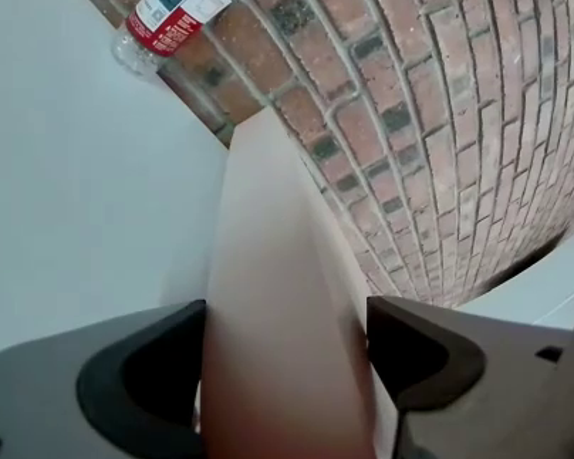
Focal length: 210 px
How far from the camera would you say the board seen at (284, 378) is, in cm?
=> 6.4
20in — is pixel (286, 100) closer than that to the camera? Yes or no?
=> Yes
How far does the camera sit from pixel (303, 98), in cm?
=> 24.3
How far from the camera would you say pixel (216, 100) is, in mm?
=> 235
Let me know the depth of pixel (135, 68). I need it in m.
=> 0.152
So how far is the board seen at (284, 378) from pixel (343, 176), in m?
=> 0.327
